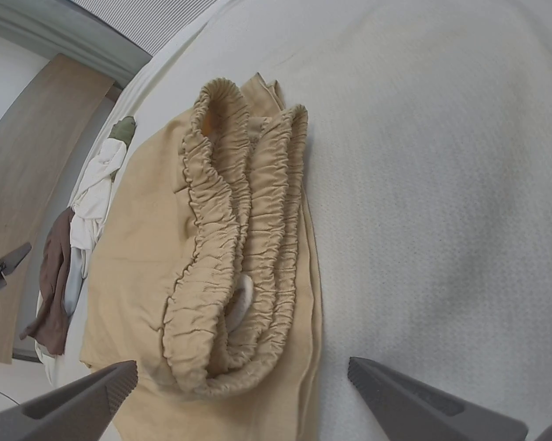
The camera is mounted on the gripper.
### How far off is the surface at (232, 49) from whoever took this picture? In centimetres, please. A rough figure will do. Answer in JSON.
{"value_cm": 28}

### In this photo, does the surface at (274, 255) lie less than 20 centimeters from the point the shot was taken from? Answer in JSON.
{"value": true}

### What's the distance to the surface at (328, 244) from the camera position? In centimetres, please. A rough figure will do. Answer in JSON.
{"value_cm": 10}

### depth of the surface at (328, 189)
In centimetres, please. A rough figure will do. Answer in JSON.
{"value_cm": 12}

